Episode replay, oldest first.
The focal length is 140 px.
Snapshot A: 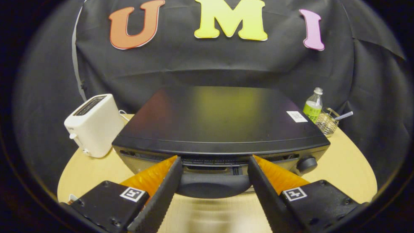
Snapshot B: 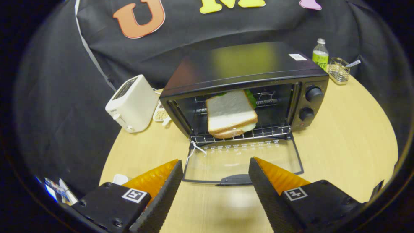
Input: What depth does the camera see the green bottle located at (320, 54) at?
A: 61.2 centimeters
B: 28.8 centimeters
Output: B
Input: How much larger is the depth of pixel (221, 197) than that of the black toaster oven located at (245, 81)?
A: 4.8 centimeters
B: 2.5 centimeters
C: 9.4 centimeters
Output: A
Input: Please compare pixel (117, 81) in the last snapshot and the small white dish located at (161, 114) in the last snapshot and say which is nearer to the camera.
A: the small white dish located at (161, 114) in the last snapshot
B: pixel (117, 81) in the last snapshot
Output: A
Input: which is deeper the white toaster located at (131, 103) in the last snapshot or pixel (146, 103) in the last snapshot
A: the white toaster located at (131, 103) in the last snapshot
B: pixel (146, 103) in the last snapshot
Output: B
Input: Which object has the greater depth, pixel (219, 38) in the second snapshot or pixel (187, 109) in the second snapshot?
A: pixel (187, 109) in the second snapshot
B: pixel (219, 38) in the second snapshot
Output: B
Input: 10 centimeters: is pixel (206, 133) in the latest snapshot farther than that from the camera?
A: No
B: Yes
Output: B
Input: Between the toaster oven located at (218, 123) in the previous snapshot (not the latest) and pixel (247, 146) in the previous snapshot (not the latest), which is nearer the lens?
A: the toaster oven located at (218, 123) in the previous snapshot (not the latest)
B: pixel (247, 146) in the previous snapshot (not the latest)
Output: B
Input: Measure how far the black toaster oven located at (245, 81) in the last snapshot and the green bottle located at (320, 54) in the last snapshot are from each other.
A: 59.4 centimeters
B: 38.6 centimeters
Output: B
